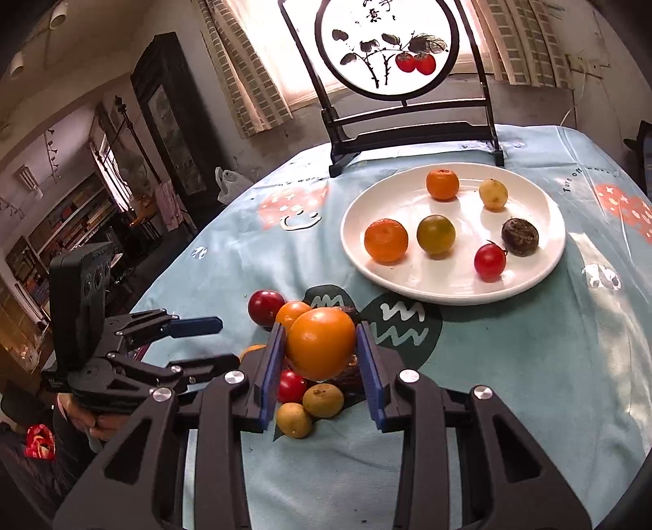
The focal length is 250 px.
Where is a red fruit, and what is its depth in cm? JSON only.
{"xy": [263, 306], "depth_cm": 24.1}
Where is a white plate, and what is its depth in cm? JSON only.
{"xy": [449, 280], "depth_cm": 20.7}
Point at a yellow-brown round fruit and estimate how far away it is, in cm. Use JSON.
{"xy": [322, 400], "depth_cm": 15.4}
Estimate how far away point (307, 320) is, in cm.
11.6
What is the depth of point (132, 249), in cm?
305.2
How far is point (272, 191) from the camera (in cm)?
54.1
